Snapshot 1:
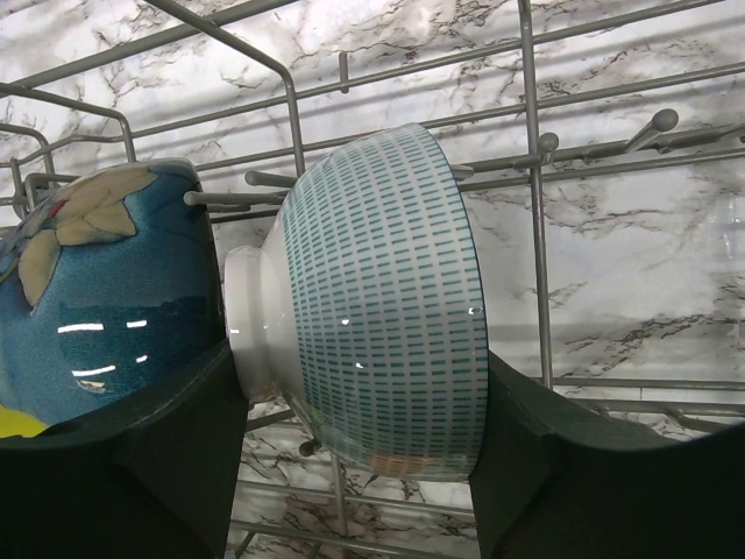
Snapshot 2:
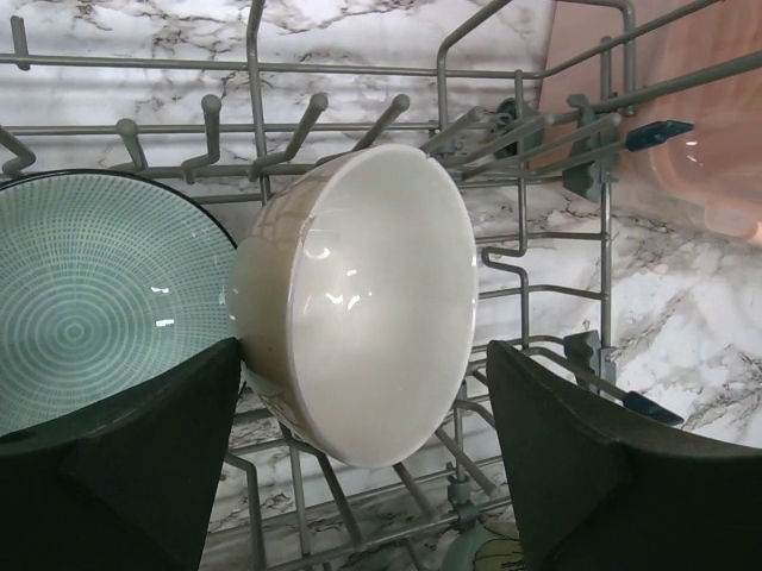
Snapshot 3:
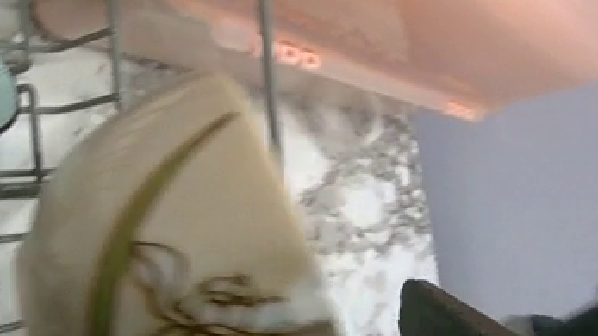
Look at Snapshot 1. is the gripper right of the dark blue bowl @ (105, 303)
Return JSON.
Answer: {"value": true}
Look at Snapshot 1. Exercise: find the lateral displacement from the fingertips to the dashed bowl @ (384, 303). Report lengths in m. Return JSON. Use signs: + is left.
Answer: {"left_m": -0.009}
